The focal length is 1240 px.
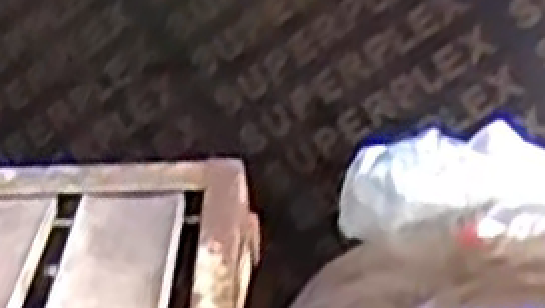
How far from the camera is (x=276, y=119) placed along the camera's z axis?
1297 millimetres

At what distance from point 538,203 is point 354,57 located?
27.8cm

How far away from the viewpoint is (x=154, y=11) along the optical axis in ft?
4.279

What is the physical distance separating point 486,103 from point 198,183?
1.933 ft

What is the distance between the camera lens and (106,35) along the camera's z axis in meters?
1.327

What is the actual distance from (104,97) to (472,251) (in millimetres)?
479

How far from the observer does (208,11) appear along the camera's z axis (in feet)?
4.198

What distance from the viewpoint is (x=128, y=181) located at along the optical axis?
71.9 centimetres

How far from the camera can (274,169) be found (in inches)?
50.64

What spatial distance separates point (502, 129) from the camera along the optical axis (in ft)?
3.467

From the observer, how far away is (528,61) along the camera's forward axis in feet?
4.047

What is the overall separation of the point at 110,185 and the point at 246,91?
0.589 m

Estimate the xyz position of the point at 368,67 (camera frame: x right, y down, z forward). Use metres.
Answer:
(0.094, -0.086, 1.237)

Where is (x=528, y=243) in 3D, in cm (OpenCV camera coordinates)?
(20.1, 7.0, 101.3)

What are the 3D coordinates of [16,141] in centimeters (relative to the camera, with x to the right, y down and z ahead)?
(-29.2, -1.5, 140.8)

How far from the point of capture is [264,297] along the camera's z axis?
4.346 feet

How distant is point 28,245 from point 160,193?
8.8cm

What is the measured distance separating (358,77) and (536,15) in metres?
0.179
